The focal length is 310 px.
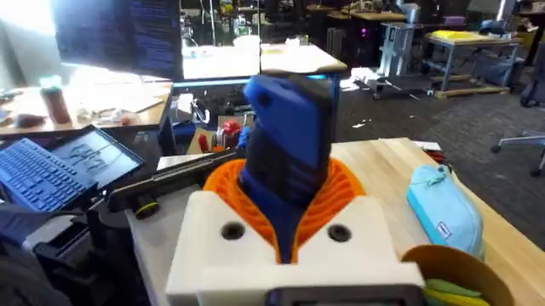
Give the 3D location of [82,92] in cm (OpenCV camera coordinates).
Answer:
(-105.1, -30.7, 168.5)

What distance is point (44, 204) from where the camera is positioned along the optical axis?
705mm

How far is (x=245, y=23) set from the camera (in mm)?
3120

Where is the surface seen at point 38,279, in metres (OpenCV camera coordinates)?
(-0.273, 0.150, 0.357)

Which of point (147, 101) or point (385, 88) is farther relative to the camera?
point (385, 88)

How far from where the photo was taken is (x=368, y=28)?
4569 mm

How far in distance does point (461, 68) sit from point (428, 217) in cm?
444.1

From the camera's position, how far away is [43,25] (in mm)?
2411

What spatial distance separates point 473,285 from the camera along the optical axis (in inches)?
18.42

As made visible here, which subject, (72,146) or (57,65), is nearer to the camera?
(72,146)

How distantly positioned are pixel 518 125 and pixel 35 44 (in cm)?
437.8

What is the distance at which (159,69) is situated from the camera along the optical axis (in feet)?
4.58

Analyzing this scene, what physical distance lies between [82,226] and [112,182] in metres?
0.45

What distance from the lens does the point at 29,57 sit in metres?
2.55

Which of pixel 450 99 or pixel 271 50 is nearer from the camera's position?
pixel 271 50

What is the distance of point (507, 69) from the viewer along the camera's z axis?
12.683 ft

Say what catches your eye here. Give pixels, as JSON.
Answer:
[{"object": "blue handle", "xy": [289, 135]}]

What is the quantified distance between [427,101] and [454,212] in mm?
3434
